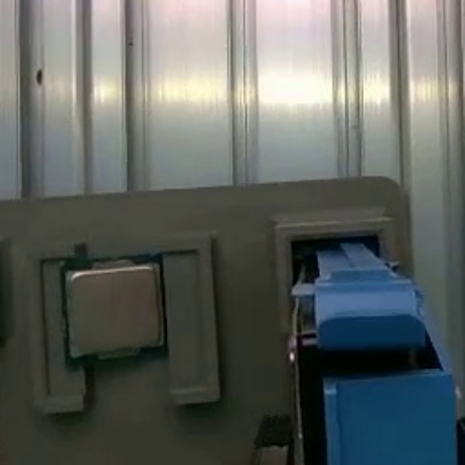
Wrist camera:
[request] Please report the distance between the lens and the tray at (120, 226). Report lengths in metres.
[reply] 0.262
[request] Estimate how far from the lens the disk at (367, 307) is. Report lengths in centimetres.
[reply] 11.5
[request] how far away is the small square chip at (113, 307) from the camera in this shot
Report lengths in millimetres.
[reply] 252
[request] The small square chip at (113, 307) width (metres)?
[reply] 0.033
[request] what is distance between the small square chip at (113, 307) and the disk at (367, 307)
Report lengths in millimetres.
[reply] 162
